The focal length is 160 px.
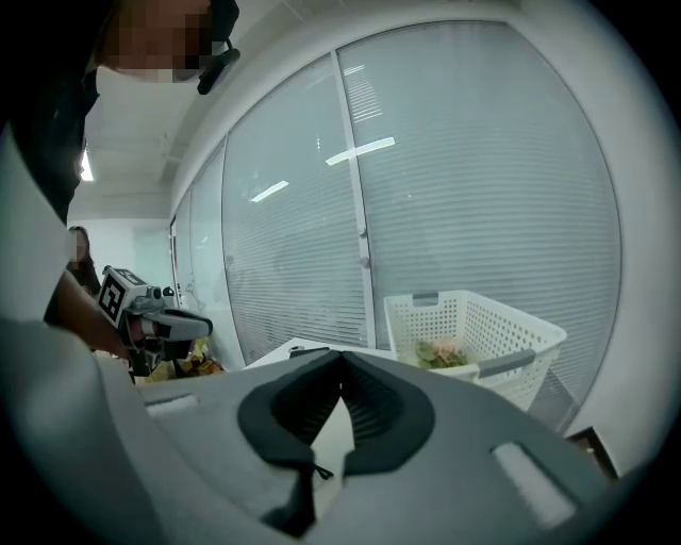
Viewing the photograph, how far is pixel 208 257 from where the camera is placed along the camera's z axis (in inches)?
52.08

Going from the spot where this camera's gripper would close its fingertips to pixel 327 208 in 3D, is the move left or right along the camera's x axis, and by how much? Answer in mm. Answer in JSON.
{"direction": "left", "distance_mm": 45}

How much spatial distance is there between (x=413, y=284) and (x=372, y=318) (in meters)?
0.192

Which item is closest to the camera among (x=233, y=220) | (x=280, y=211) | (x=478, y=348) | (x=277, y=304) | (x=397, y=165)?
(x=478, y=348)

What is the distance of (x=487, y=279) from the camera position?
1.302 feet

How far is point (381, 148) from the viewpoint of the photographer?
0.498m

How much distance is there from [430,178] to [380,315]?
19.99 inches

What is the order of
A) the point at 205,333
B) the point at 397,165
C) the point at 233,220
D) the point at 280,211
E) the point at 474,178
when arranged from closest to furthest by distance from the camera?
the point at 205,333 → the point at 474,178 → the point at 397,165 → the point at 280,211 → the point at 233,220

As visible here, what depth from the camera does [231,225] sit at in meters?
1.027

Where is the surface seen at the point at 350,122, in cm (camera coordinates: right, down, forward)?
(4.5, -62.8, 53.2)

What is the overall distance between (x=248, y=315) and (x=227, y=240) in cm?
59.7

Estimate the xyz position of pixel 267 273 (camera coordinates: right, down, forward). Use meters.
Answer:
(-0.407, 0.007, 0.861)

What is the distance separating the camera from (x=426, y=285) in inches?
19.38

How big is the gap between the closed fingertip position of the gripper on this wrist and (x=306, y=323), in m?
0.696

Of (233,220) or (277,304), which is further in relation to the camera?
(233,220)

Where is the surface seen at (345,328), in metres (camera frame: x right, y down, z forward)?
(0.023, 0.238, 0.654)

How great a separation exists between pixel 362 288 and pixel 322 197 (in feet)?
1.345

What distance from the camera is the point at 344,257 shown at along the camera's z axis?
621 mm

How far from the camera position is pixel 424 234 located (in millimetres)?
478

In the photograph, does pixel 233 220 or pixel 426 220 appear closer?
pixel 426 220

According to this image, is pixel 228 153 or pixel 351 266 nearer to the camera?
pixel 351 266

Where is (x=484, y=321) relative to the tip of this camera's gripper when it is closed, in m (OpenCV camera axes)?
(0.368, 0.072, 0.204)

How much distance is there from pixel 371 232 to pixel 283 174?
0.575m

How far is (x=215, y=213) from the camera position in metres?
1.166

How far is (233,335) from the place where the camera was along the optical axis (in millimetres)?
1222

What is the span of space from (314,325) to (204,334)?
574 mm

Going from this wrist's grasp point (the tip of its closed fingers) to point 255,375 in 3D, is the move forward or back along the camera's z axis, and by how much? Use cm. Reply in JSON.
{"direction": "back", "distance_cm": 4.1}
